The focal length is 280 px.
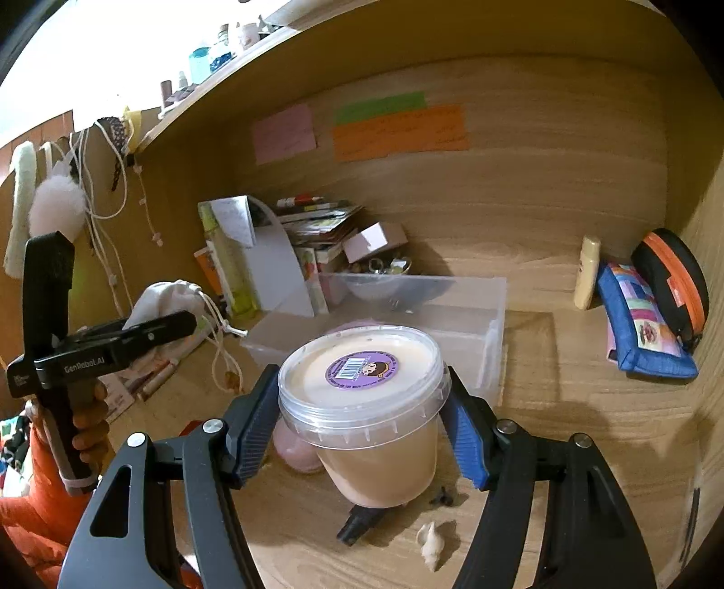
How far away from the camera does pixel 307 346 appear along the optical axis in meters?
0.126

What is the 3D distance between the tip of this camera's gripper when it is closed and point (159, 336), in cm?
13.8

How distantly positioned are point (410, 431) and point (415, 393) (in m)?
0.013

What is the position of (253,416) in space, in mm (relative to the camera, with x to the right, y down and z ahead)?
(-34, 37, 81)

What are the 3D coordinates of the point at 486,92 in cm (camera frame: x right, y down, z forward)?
(16.7, -27.0, 25.9)

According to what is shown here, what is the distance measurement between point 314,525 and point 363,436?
6.66 inches

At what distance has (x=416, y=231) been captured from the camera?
1.389 ft

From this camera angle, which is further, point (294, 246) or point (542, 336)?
point (294, 246)

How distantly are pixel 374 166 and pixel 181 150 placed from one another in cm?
37.1

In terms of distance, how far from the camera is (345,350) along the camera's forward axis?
0.122 m

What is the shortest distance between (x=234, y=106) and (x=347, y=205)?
0.813ft

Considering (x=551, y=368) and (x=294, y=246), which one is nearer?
(x=551, y=368)

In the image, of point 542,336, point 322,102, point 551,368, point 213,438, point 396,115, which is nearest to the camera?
point 213,438

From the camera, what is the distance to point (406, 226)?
0.427 metres

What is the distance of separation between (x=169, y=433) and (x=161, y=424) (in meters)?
0.028

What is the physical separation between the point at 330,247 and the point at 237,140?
13.18 inches

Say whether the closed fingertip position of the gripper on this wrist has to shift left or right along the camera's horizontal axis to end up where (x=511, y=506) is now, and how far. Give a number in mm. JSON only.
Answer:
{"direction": "right", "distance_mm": 33}

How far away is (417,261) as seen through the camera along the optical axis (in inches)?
17.63

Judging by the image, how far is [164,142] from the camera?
321 millimetres

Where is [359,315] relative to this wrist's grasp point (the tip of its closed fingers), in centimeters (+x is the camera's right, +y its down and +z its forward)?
(0.2, -1.6, 28.6)

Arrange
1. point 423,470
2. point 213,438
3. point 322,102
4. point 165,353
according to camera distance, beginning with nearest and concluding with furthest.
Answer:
point 213,438 < point 423,470 < point 165,353 < point 322,102

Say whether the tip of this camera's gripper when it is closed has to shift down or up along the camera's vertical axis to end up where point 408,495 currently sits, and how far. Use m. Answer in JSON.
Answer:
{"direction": "down", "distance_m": 0.051}

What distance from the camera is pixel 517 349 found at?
28.7 centimetres

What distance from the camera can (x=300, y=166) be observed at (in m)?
0.449

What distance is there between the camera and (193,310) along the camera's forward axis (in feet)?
0.608

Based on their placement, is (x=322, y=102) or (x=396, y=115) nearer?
(x=396, y=115)

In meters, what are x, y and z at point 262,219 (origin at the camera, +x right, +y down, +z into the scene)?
(-0.137, -0.118, 0.374)
